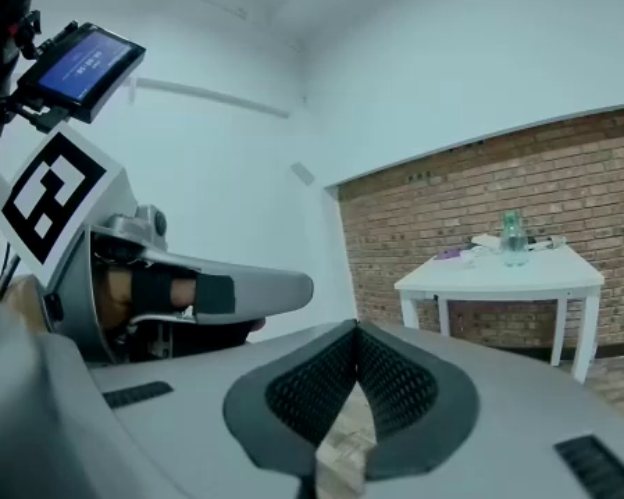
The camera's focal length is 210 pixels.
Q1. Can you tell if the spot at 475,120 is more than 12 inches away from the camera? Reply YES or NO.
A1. YES

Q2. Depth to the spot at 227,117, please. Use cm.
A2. Close to 135.5 centimeters.

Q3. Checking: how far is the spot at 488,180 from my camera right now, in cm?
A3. Maybe 88.4 centimeters.

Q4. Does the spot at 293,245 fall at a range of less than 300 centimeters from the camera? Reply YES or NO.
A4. YES

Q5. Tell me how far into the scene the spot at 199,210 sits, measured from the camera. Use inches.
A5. The spot at 199,210 sits about 51.1 inches away.

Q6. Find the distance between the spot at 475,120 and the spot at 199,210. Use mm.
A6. About 1722 millimeters, straight-line.

